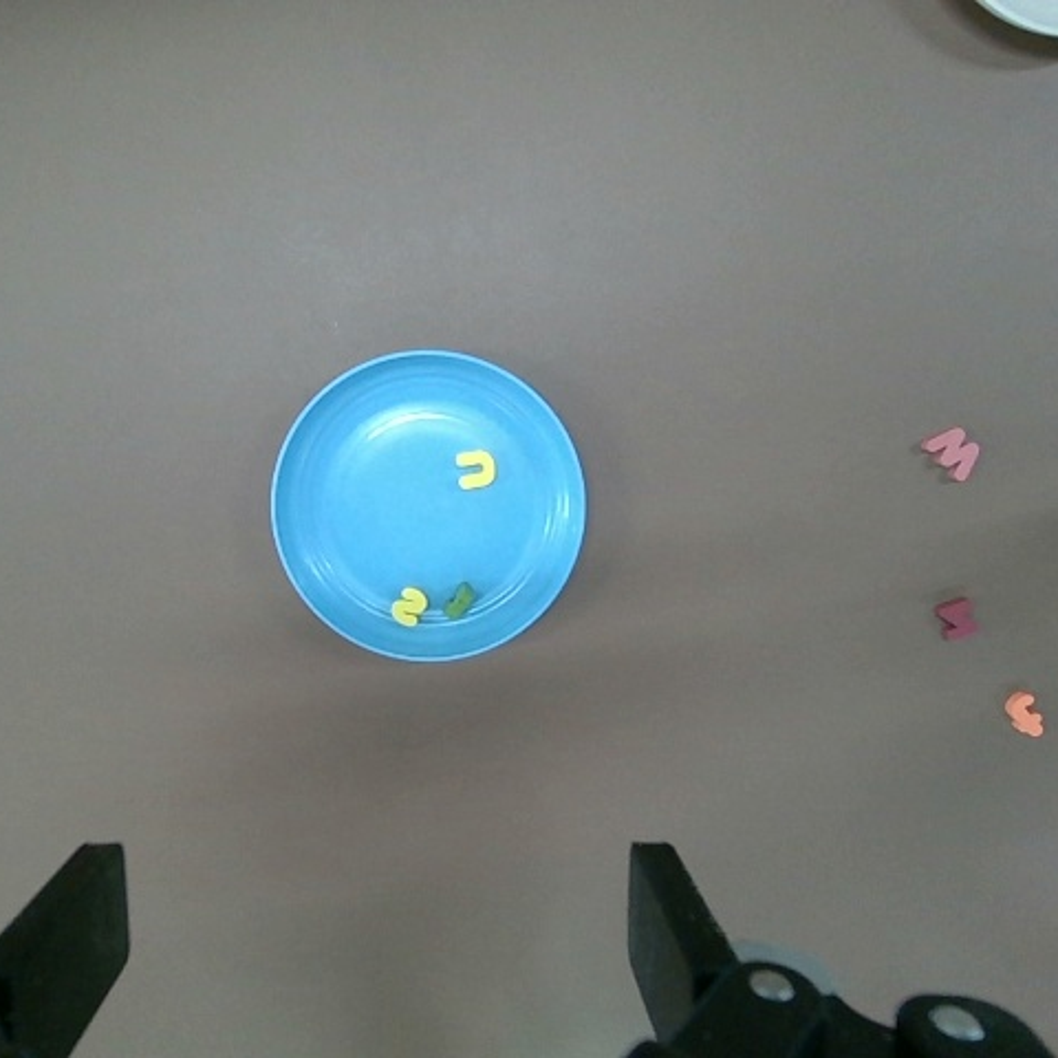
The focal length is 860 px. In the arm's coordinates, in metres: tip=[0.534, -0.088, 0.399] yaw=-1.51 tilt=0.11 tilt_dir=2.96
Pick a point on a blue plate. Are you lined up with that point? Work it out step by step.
Blue plate: at (430, 474)
Spot straight below the gripper: (434, 517)
Offset right in the picture ≈ -0.002 m
Offset up in the picture ≈ 0.027 m
Picture right, in the arm's axes = (cos(yaw), sin(yaw)) = (cos(-1.51), sin(-1.51)) = (0.061, -0.998)
Picture up, in the arm's axes = (-sin(yaw), cos(yaw)) = (0.998, 0.061)
Move = offset right * picture right + offset up * picture up = -0.002 * (0.061, -0.998) + 0.027 * (0.998, 0.061) = (0.027, 0.004) m
Target = tip + move = (0.534, -0.088) + (0.027, 0.004) = (0.561, -0.084) m
Distance to move = sqrt(0.027^2 + 0.004^2) = 0.027 m
Lined up (within 0.02 m)? 0.027 >= 0.02, so no
